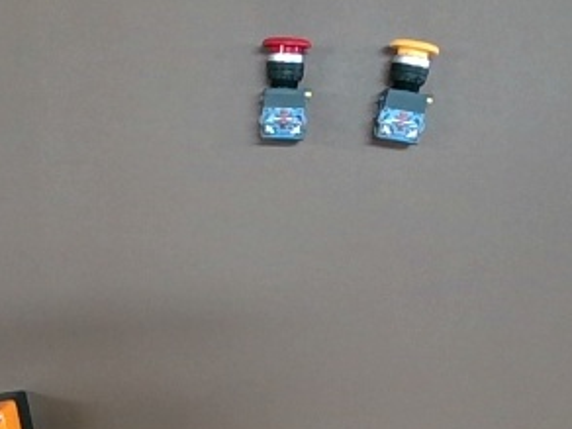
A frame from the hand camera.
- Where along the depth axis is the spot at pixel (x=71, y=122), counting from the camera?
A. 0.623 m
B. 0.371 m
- A. 0.623 m
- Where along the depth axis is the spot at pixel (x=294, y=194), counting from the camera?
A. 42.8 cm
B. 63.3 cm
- B. 63.3 cm
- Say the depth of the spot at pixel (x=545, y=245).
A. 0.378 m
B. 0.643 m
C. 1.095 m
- B. 0.643 m
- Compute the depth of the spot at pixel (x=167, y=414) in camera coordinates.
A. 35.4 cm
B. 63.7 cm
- B. 63.7 cm
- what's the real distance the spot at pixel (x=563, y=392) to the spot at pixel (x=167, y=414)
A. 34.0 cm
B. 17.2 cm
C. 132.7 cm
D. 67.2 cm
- A. 34.0 cm
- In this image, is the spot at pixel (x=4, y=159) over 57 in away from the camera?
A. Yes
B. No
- B. No
